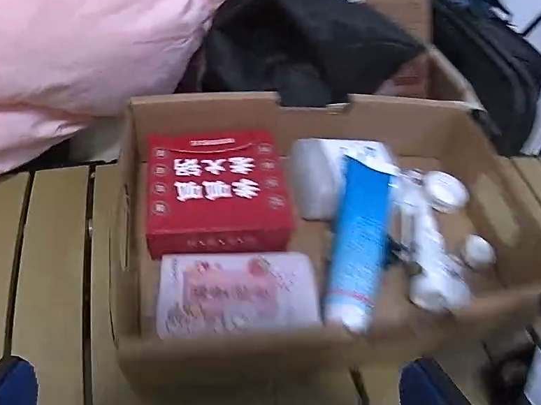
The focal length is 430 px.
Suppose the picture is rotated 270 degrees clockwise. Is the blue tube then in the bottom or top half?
Top.
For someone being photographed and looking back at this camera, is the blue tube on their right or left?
Left.
